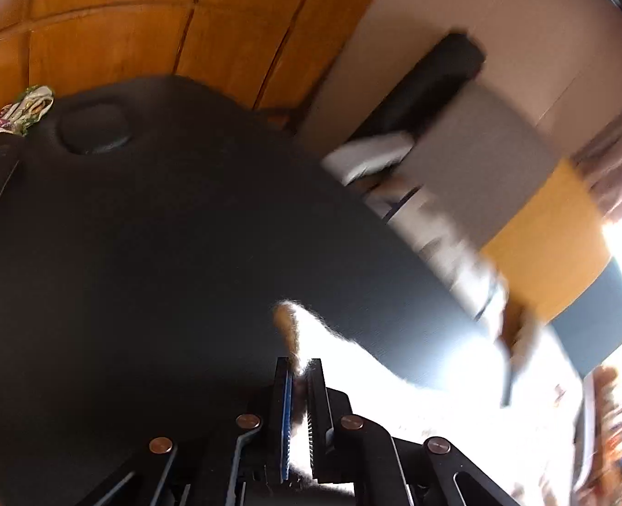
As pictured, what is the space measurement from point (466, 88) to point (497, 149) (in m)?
0.226

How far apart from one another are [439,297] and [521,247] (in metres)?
0.634

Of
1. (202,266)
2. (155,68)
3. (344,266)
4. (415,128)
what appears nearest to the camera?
(202,266)

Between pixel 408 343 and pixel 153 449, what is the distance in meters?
0.286

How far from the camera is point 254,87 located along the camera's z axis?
2.719ft

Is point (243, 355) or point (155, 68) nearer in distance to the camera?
point (243, 355)

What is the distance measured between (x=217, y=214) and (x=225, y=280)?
0.082 m

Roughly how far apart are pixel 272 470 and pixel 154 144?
38.8 cm

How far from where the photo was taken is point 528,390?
1.160 ft

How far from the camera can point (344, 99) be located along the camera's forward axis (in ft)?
3.711

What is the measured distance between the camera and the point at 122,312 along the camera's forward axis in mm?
181

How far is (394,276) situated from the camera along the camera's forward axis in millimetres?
347

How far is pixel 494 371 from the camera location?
0.334 meters

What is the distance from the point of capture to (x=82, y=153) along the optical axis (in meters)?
0.259

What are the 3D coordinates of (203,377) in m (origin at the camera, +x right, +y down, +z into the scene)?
(-0.079, 0.090, 0.182)

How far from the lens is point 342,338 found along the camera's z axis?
25.8 centimetres

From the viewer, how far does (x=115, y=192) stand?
0.807 feet

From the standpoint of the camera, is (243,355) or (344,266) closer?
(243,355)

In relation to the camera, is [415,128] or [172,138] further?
[415,128]

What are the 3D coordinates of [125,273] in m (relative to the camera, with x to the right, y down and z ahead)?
(-0.156, 0.013, 0.201)

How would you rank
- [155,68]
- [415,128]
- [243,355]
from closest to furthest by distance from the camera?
[243,355] < [155,68] < [415,128]

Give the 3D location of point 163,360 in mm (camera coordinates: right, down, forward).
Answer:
(-108, 76, 175)

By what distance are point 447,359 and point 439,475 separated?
0.302 m
